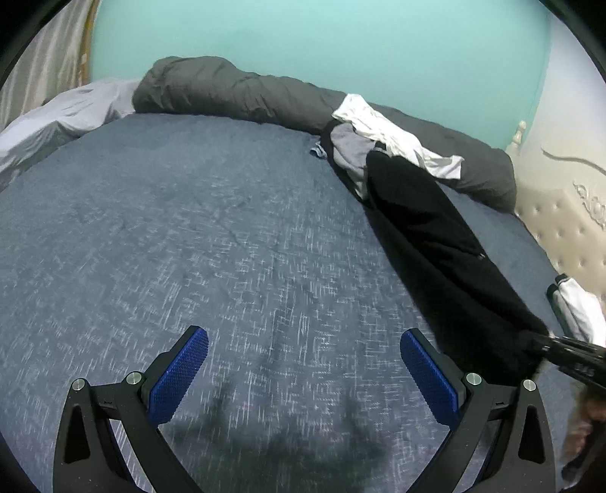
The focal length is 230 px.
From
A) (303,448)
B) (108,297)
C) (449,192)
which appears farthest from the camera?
(449,192)

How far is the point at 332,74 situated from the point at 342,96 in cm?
24.0

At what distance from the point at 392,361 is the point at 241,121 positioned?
2.714 ft

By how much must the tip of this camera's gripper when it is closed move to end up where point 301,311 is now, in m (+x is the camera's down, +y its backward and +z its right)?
(0.021, -0.111, -0.002)

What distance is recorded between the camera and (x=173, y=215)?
291 millimetres

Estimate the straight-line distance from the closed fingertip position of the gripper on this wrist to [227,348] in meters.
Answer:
0.101

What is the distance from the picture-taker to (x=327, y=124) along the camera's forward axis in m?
0.709

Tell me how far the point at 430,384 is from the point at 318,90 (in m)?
0.979

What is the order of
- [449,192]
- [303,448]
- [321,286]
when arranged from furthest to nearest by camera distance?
[449,192]
[321,286]
[303,448]

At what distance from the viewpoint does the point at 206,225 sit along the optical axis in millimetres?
296

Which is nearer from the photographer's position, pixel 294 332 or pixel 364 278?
pixel 294 332

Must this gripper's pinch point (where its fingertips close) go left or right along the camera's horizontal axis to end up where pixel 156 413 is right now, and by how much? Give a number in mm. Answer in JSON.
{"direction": "left", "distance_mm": 50}

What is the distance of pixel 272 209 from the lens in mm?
363

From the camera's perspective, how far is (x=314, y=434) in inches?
6.15

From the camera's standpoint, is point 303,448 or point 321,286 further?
point 321,286

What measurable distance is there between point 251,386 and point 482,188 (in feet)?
3.690

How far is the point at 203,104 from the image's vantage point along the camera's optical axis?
65.8 cm

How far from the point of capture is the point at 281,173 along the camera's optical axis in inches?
18.58

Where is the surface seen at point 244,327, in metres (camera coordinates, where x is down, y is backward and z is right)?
(0.065, -0.210, -0.056)

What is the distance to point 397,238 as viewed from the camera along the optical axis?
34.3cm

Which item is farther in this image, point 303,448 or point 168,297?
point 168,297

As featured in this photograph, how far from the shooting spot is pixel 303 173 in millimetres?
498

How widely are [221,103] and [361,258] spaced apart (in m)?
0.741

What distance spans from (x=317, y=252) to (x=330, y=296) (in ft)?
0.242

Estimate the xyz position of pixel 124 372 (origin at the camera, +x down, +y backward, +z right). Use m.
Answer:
(0.098, -0.138, -0.154)

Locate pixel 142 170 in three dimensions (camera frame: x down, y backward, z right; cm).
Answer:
(-17.4, -35.9, -31.8)

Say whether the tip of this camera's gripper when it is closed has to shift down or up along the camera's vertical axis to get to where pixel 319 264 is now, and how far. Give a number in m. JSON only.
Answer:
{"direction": "up", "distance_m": 0.027}
